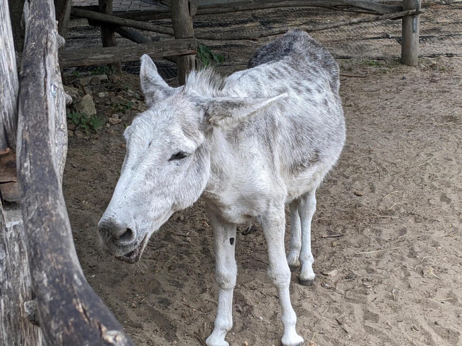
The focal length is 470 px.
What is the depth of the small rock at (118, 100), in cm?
679.3
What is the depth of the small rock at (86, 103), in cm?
639.5
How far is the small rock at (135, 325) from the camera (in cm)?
355.9
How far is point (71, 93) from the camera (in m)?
6.441
